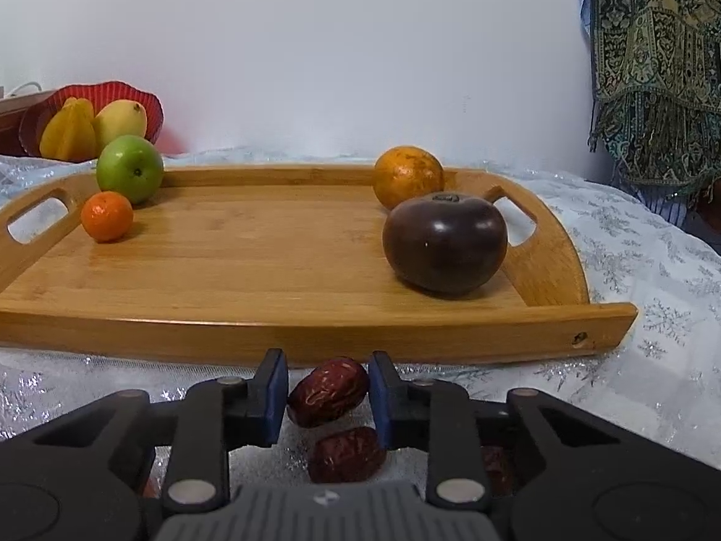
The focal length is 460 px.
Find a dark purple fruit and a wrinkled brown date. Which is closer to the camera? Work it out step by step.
Dark purple fruit: pixel (445, 243), depth ≈ 21.2 cm
Wrinkled brown date: pixel (335, 388), depth ≈ 13.0 cm
Depths: 13.0 < 21.2
Closer: wrinkled brown date
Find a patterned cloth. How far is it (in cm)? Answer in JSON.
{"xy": [661, 12], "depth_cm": 49.0}
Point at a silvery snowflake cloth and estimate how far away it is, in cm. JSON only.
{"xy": [695, 352], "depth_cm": 18.9}
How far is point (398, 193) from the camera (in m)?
0.316
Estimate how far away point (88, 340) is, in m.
0.182
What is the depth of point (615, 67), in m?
0.595
